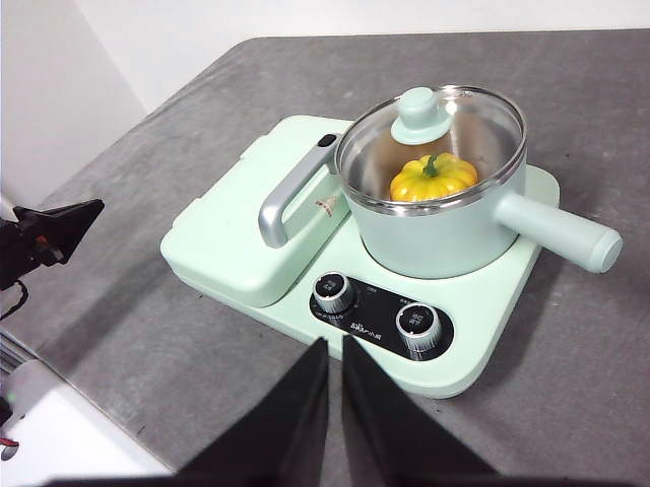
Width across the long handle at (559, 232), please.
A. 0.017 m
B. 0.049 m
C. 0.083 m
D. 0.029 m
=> D
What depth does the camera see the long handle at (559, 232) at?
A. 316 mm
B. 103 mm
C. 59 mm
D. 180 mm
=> A
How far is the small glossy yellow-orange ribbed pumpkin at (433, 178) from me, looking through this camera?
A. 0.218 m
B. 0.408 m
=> B
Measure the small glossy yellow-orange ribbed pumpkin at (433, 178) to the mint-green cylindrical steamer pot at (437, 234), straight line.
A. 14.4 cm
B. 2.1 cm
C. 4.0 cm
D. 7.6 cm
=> D
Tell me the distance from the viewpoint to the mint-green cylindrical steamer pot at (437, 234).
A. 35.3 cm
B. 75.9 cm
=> A
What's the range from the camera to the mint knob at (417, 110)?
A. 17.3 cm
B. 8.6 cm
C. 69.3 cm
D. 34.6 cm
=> D
